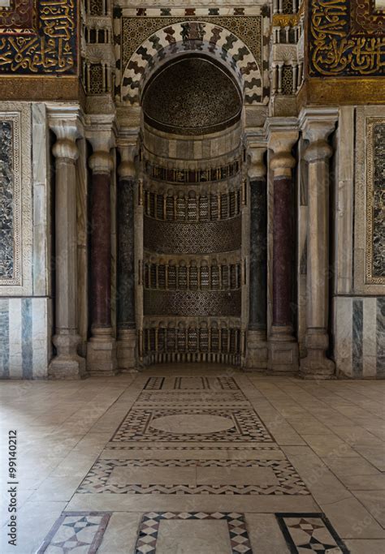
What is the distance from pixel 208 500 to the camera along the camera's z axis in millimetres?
2867

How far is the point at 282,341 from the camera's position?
809cm

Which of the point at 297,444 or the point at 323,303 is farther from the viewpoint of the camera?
the point at 323,303

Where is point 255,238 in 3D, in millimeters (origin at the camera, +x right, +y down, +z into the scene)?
(1049, -636, 8859)

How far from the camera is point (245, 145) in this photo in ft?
29.5

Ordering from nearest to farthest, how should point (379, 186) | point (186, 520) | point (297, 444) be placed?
1. point (186, 520)
2. point (297, 444)
3. point (379, 186)

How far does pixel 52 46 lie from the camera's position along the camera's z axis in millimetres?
7586

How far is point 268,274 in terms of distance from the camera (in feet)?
28.3

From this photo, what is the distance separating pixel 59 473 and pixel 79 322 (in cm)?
487

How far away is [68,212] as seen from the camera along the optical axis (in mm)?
7688

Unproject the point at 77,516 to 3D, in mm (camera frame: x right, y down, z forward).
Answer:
(-571, 1191, 2643)

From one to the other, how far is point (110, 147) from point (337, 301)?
4240 mm

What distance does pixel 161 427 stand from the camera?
4.65 meters

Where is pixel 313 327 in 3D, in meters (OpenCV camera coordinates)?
(1.75, 0.73, 7.72)

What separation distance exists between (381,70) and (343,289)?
317cm

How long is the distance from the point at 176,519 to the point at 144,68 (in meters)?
7.72

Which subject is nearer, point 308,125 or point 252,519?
point 252,519

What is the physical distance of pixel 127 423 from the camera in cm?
477

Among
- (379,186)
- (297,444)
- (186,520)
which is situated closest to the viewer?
(186,520)

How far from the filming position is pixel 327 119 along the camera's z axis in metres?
7.62

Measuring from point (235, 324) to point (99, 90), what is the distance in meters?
4.71

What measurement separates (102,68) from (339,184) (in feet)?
13.5

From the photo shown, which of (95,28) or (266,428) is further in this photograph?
(95,28)
